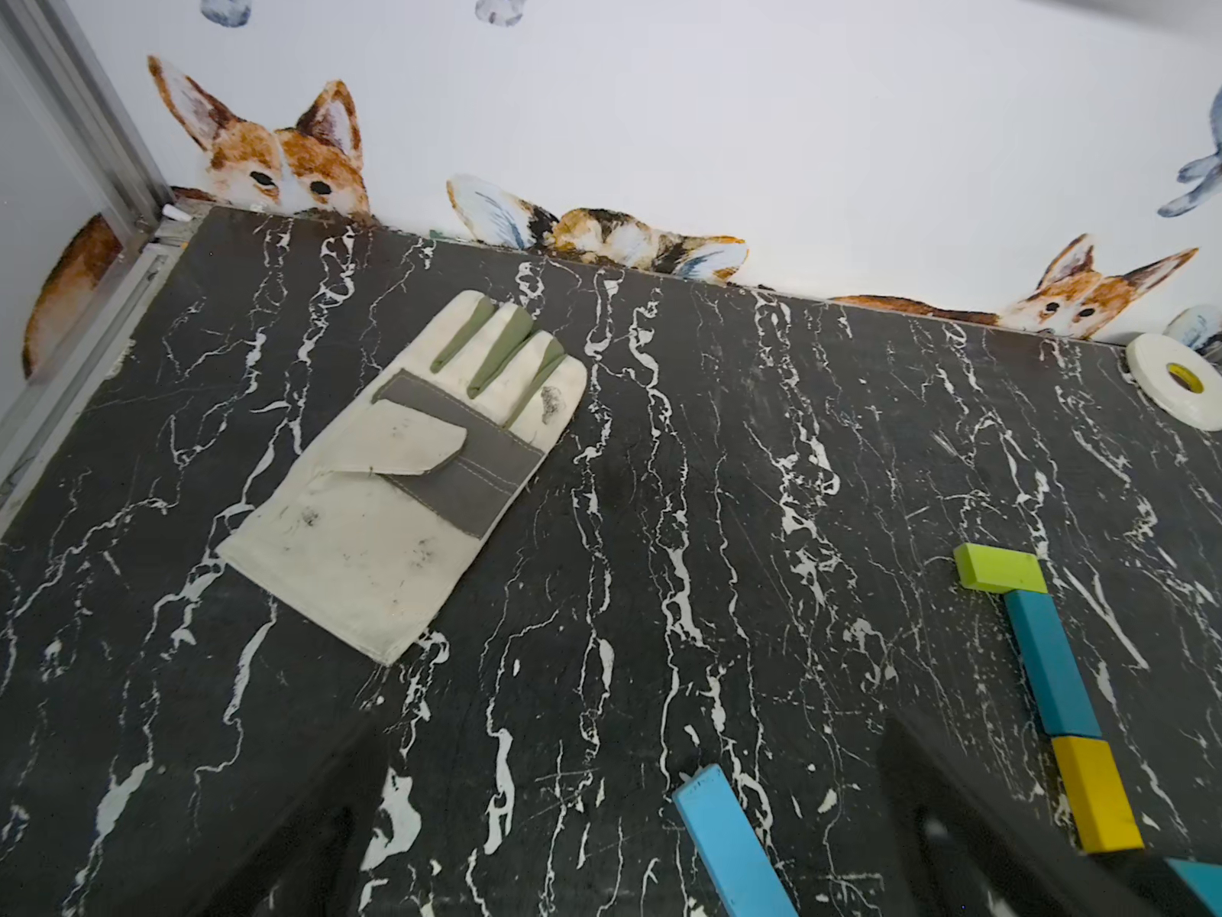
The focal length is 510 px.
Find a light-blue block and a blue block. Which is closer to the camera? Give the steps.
Light-blue block: at (1217, 883), depth ≈ 30.3 cm
Blue block: at (728, 845), depth ≈ 26.3 cm
Depths: 26.3 < 30.3
Answer: blue block
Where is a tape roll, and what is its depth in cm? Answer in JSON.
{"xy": [1186, 387], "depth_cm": 57.2}
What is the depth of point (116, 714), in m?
0.253
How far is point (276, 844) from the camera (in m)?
0.065
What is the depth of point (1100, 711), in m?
0.361
